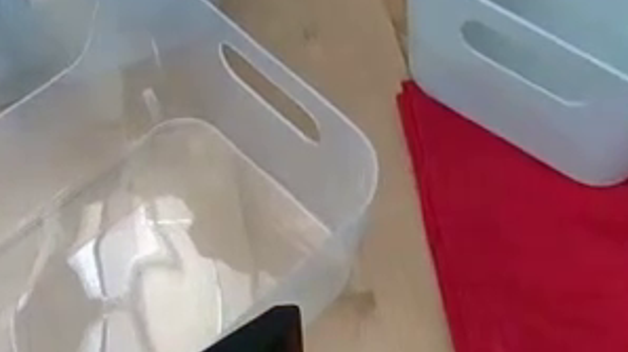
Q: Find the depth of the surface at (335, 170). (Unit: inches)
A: 10.5 in
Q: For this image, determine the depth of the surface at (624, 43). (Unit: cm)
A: 34.7 cm
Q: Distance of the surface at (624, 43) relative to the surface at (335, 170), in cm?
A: 18.7 cm
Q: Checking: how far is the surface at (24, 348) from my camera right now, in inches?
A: 11.3 in
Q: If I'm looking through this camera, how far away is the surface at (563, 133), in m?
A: 0.283 m
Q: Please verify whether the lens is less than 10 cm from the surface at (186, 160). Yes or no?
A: no
